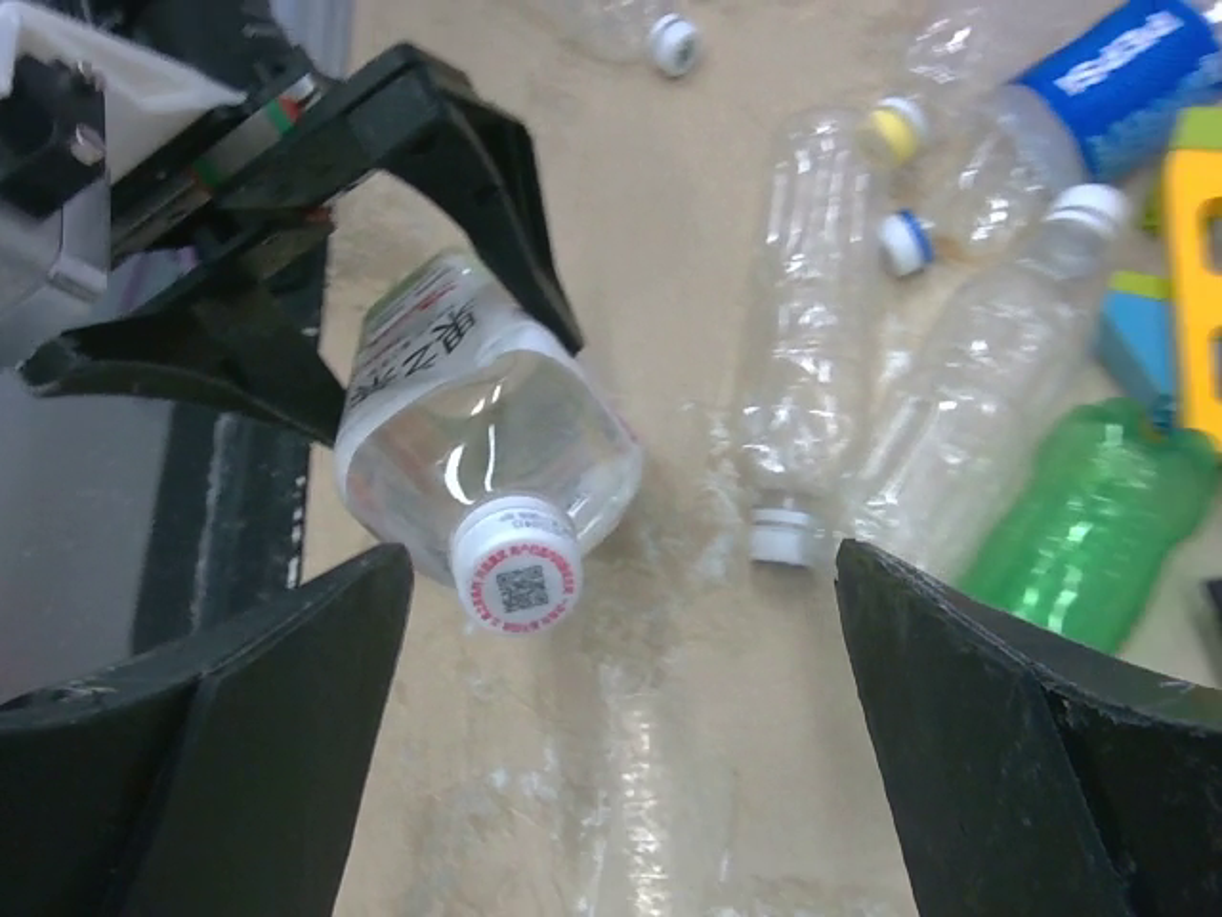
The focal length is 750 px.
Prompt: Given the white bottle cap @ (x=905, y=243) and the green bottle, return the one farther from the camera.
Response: Farther: the white bottle cap

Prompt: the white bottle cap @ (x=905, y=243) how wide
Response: About 2.2 centimetres, judging by the image.

